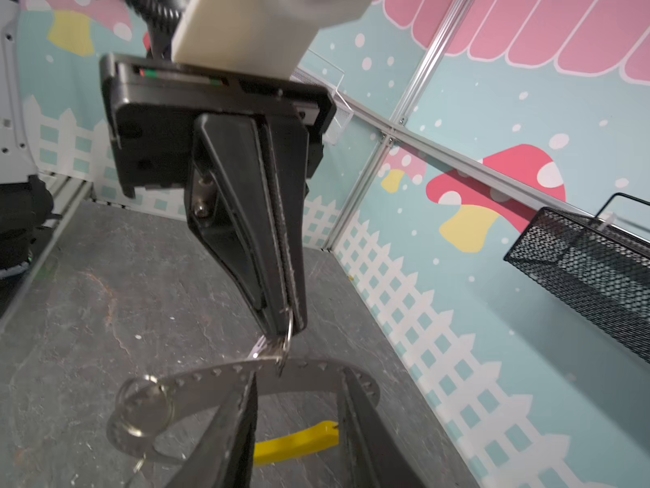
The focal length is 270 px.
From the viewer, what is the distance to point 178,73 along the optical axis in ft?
0.320

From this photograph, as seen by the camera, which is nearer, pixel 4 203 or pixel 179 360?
pixel 4 203

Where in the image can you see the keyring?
(210, 374)

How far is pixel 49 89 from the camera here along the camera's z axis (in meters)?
0.493

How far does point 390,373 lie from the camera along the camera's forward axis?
622 millimetres

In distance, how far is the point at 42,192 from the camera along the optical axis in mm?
321

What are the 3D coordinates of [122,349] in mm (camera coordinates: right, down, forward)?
(-291, 141, 367)

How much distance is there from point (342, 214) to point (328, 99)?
832mm

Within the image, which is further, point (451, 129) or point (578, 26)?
point (451, 129)

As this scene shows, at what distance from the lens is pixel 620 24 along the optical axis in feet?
1.663

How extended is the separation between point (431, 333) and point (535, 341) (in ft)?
0.639

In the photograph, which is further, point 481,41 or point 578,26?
point 481,41

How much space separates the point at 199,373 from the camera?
104 mm

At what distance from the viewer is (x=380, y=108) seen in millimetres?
816

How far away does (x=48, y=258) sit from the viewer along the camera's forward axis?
409 millimetres

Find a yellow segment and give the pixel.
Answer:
[293, 441]

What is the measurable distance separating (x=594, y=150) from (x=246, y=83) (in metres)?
0.633

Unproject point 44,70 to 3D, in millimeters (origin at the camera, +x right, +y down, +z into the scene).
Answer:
(-560, -324, 475)

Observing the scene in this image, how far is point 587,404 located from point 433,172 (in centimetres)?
50.4
